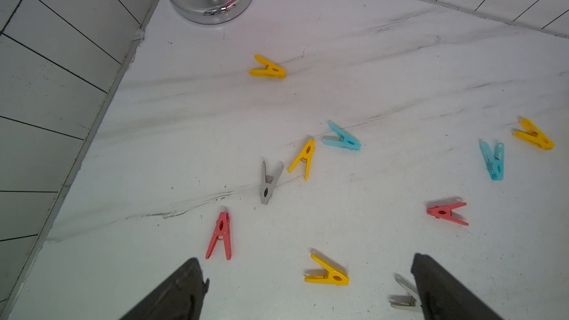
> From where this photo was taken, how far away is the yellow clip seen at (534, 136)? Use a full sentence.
From where the picture was taken, the yellow clip seen at (534, 136) is about 34.2 cm away.
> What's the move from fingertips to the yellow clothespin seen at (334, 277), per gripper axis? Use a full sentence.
In gripper coordinates, the offset from the fingertips to the yellow clothespin seen at (334, 277) is 4.3 cm to the right, 18.6 cm down and 11.4 cm forward.
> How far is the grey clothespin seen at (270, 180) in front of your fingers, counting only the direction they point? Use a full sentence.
Depth-wise, along the approach, the grey clothespin seen at (270, 180) lies in front of the fingers by 18.7 cm.
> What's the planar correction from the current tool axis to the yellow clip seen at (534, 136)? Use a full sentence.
It's 37.1 cm to the right and 5.7 cm down in the gripper's frame.
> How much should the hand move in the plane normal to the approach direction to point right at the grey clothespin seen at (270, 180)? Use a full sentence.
The gripper should go 4.3 cm to the left and 9.4 cm down.
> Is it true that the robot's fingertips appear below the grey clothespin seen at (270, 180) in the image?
Yes.
